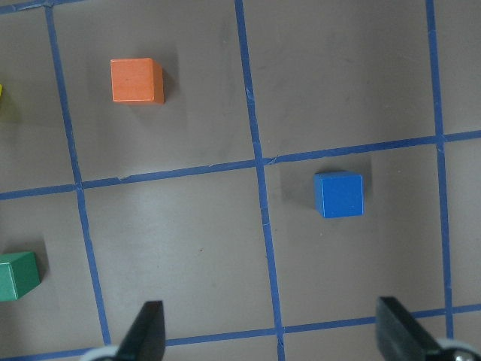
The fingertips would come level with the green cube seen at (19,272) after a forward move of 0.28 m.
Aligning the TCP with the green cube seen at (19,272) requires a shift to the left.
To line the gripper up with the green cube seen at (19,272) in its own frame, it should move 0.30 m to the left and 0.09 m down.
